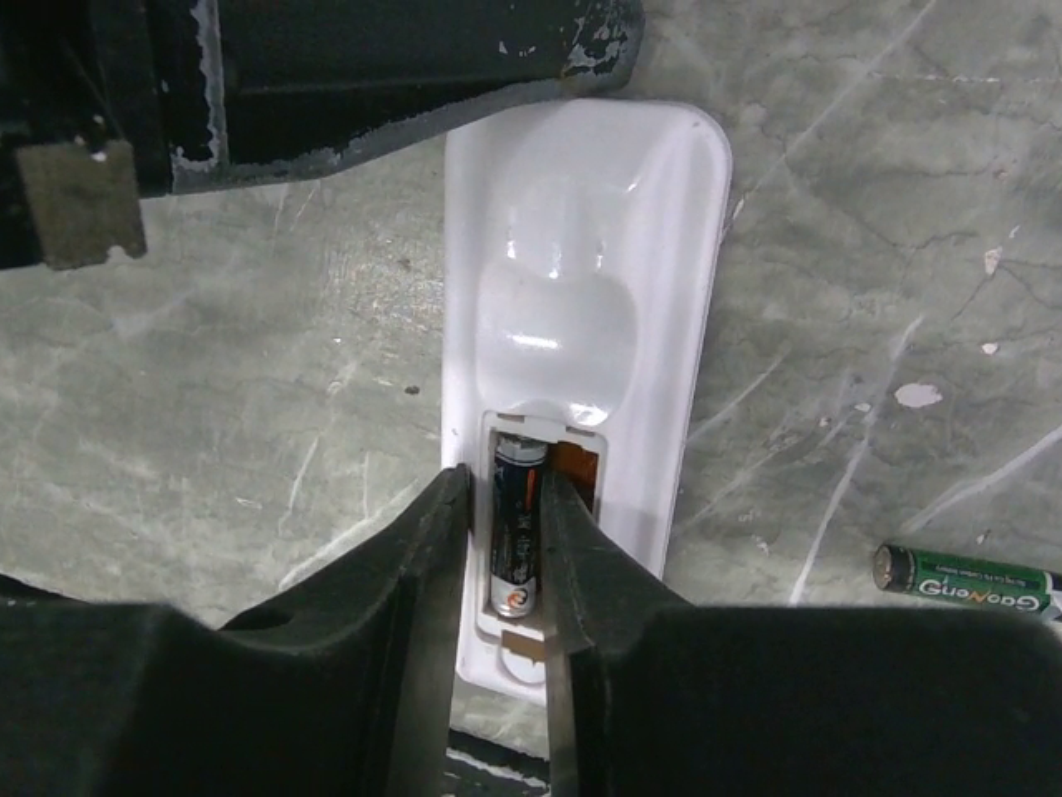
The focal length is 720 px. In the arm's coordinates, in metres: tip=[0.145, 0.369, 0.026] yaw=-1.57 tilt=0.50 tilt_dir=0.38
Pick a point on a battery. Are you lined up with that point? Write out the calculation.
Battery: pixel (974, 581)
Spot straight below the gripper: (504, 482)
Error right in the picture ≈ 0.098 m
Error up in the picture ≈ -0.018 m
Picture right, in the arm's axes = (cos(yaw), sin(yaw)) = (cos(-1.57), sin(-1.57)) = (0.001, -1.000)
Picture up, in the arm's axes = (-sin(yaw), cos(yaw)) = (1.000, 0.001)
Move = error right × picture right + error up × picture up = 0.098 × (0.001, -1.000) + (-0.018) × (1.000, 0.001) = (-0.018, -0.098) m
Goal = tip + move = (0.145, 0.369) + (-0.018, -0.098) = (0.127, 0.271) m
Distance to move = √((-0.018)² + (-0.098)²) = 0.100 m
Lined up (within 0.02 m)? 0.100 ≥ 0.02, so no
